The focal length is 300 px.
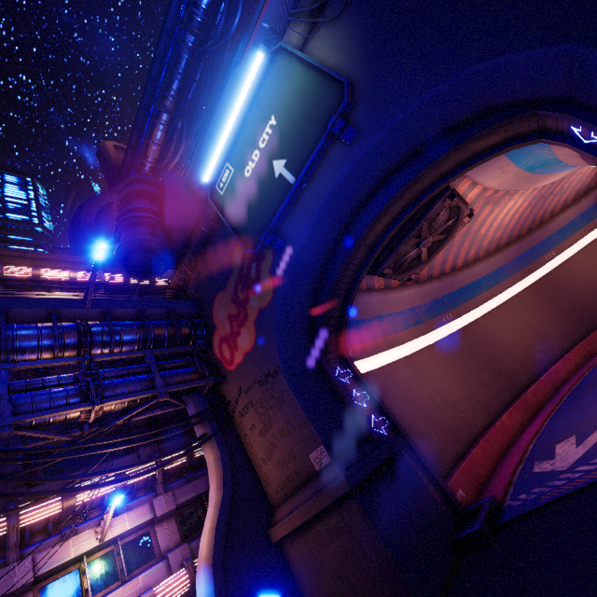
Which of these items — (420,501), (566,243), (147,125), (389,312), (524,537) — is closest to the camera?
(524,537)

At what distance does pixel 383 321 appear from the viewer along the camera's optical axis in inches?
818

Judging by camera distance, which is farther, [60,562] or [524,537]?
[60,562]

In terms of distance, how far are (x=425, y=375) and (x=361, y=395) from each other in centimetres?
788

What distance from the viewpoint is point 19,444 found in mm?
10836

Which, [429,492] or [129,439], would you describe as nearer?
[429,492]

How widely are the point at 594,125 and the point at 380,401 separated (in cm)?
1291

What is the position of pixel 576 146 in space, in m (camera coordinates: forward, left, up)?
(10.41, -9.67, 5.28)

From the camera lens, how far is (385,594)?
30.4 feet

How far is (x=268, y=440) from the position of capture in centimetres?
1357

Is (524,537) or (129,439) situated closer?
(524,537)

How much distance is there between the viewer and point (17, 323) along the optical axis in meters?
12.1

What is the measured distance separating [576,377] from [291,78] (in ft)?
91.4

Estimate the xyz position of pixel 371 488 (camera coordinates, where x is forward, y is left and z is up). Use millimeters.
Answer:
(10602, -2601, -6742)

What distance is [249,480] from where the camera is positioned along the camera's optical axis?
13.6 metres

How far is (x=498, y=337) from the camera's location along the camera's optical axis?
85.9 feet

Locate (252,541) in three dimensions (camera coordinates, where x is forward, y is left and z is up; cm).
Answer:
(1186, 183, -965)

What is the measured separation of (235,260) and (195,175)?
388 inches

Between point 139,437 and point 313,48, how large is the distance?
20114 millimetres

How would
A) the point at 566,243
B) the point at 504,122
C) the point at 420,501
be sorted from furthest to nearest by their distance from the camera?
the point at 566,243, the point at 420,501, the point at 504,122

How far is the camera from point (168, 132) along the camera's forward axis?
36.0m

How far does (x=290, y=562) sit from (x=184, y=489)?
611 cm

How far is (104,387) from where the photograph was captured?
1230 centimetres
